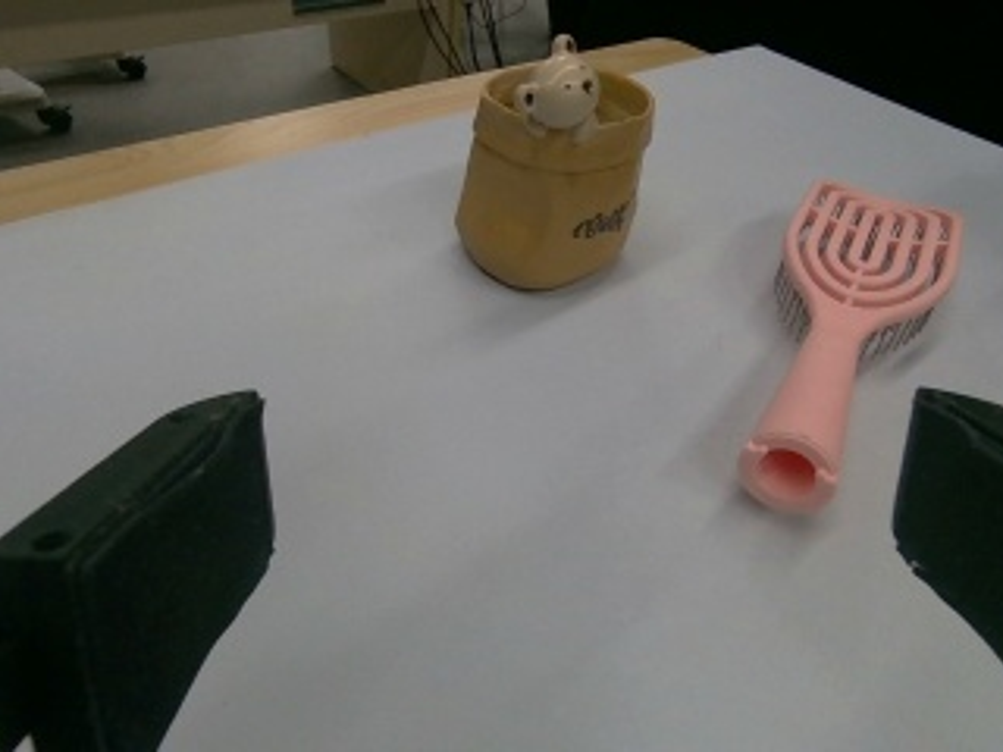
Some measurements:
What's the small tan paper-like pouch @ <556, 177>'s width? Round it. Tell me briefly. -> Looks like 7 cm.
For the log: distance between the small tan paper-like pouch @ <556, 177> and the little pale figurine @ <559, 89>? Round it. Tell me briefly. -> About 4 cm.
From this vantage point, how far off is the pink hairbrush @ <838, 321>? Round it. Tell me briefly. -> 28 cm or so.
